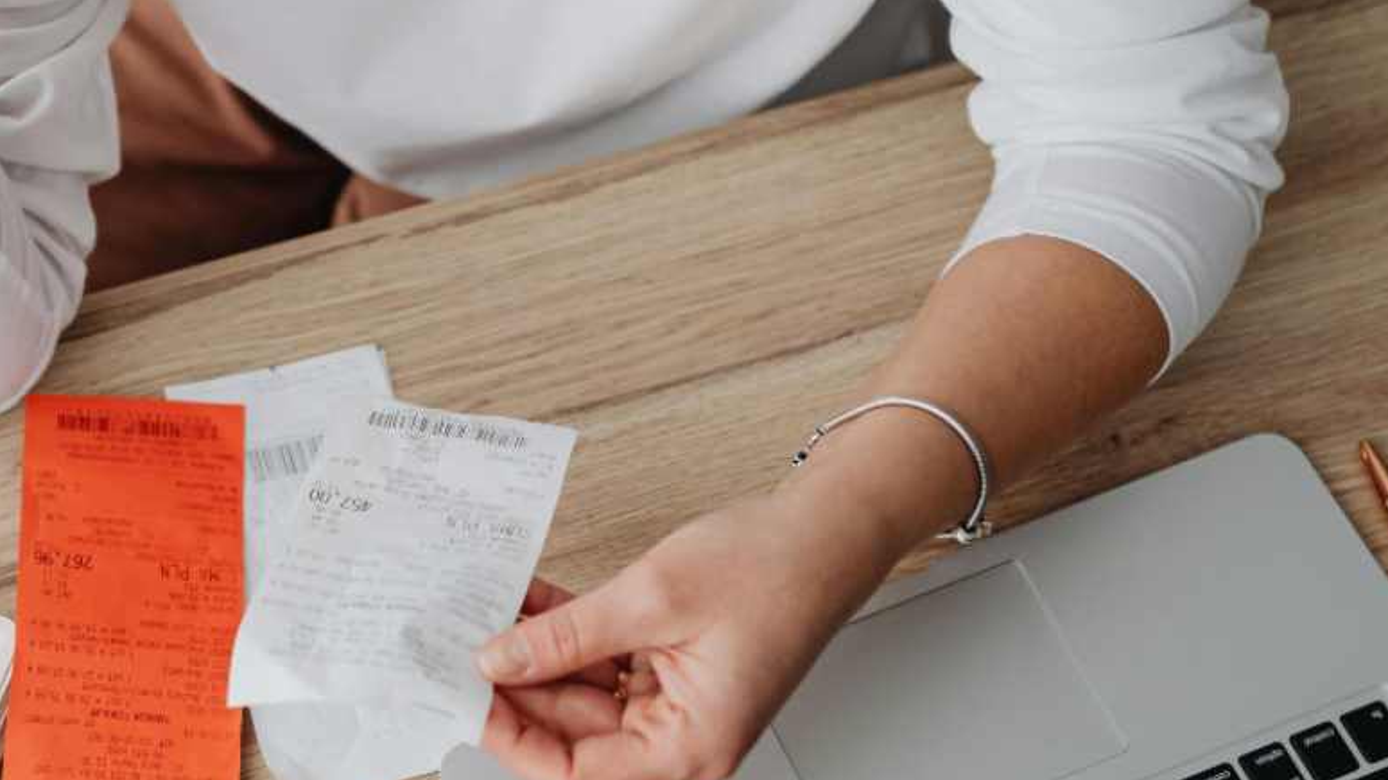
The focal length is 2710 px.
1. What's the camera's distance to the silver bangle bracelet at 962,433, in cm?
Approx. 96.0 centimetres.
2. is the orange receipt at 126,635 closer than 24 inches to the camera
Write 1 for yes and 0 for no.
0
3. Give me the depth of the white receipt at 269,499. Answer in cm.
Approx. 100.3 centimetres.
